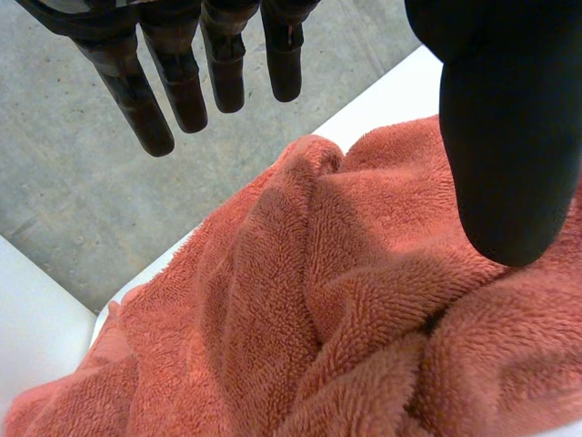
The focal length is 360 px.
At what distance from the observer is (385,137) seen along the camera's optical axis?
202 millimetres

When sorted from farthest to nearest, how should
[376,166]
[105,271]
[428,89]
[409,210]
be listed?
1. [105,271]
2. [428,89]
3. [376,166]
4. [409,210]

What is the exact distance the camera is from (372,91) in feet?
1.775

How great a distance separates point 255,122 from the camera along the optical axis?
51.8 cm

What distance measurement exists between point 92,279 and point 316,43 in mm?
462

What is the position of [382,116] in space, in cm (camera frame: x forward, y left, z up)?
(41.0, -10.4, 12.0)

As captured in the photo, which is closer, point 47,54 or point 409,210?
point 409,210

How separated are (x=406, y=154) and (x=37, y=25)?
45.3cm

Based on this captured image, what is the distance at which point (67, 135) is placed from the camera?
43.4 cm

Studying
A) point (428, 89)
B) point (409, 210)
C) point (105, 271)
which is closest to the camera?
point (409, 210)

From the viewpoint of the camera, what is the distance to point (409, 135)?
0.628 feet

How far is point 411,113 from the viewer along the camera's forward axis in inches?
14.32

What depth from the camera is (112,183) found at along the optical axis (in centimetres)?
46.3

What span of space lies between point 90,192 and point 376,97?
40.2 centimetres

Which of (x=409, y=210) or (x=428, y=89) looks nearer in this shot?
(x=409, y=210)

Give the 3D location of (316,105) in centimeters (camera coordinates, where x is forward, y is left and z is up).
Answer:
(54.9, -3.7, 17.9)

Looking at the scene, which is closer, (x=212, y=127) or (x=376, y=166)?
(x=376, y=166)

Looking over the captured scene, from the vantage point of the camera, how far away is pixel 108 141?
452 millimetres

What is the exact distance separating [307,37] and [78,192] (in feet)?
1.257

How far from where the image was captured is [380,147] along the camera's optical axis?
7.91 inches

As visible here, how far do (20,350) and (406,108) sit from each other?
43.5 centimetres

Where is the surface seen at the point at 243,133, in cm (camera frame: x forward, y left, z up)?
(51.5, 7.0, 12.7)

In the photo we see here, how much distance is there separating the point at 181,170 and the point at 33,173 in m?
0.174
